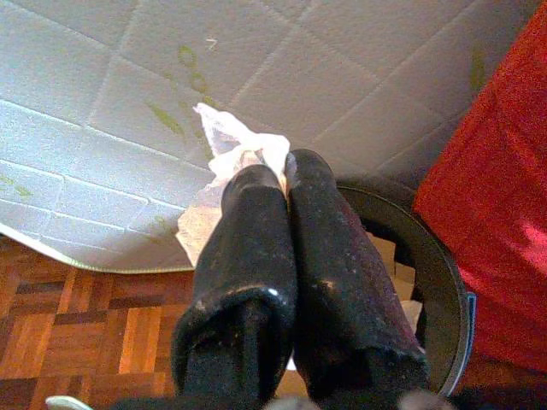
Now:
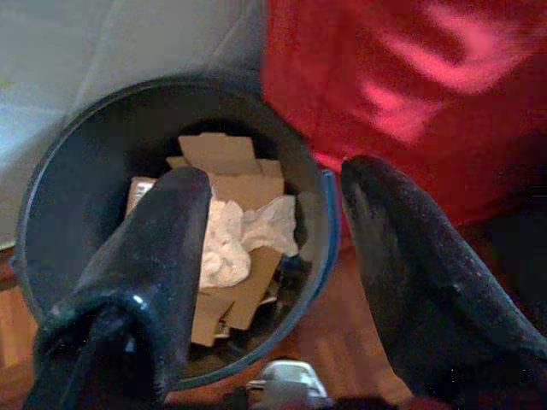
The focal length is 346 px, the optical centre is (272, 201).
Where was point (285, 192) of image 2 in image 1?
[412, 298]
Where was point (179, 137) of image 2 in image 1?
hidden
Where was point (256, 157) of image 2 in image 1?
[395, 261]
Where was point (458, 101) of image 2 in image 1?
out of view
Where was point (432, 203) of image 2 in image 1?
on the gripper
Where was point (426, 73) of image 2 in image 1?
out of view
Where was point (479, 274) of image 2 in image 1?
on the gripper
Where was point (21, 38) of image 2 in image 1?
hidden
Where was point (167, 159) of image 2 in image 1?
hidden
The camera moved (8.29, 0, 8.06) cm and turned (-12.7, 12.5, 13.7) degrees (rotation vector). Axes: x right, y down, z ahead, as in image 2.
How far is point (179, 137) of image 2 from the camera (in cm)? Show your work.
In image 1: hidden, so can't triangulate
Estimated depth ~ 42.5 cm
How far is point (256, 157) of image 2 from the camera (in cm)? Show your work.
In image 1: (395, 261)
Lens distortion: small
Without the rotation = (395, 261) rotated by (12.7, -12.5, -13.7) degrees = (316, 163)
Shift in x = 316 - 256 = 60 px
Pixels from centre = 316 - 272 = 44 px
Depth = (focal length * move right - pixels from centre * move ahead) / shift = (346 * 8.29 - 44 * 8.06) / 60 = (2868.34 - 354.64) / 60 = 2513.7 / 60 = 41.9 cm
